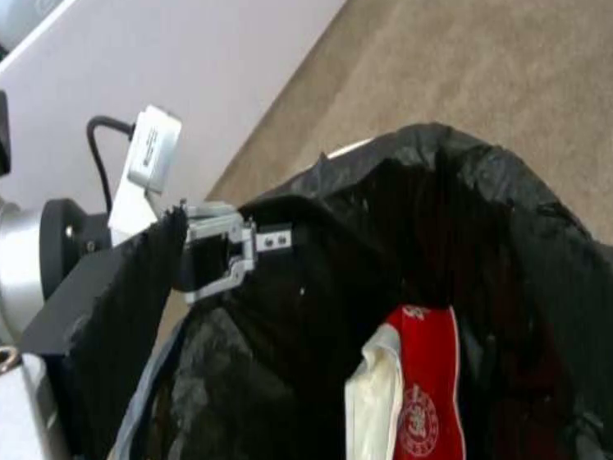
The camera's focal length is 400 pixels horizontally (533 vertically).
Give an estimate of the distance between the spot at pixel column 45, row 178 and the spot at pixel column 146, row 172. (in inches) about 19.3 inches
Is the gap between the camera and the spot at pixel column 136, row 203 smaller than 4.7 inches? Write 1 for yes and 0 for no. 0
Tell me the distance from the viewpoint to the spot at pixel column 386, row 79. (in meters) about 0.932 meters
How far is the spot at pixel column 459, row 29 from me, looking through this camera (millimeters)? about 920 millimeters
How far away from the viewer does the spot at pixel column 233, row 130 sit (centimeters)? about 86.1 centimeters
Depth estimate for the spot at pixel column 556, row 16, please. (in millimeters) about 831 millimeters
